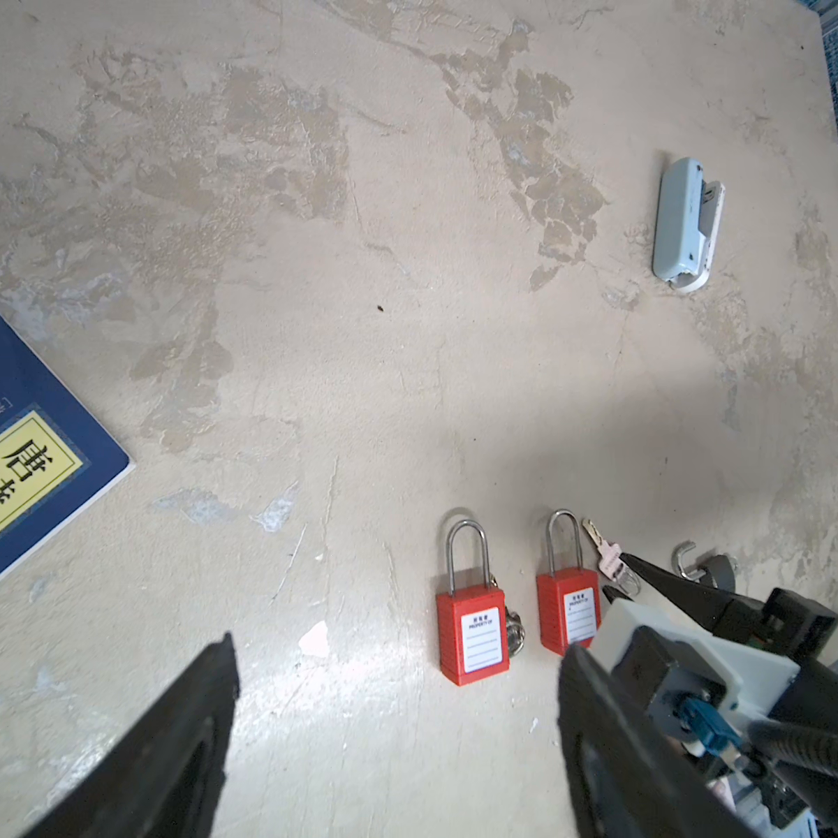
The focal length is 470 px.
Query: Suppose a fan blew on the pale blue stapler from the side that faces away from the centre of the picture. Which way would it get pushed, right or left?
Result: left
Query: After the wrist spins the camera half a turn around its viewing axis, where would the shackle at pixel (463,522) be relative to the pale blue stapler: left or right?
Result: right
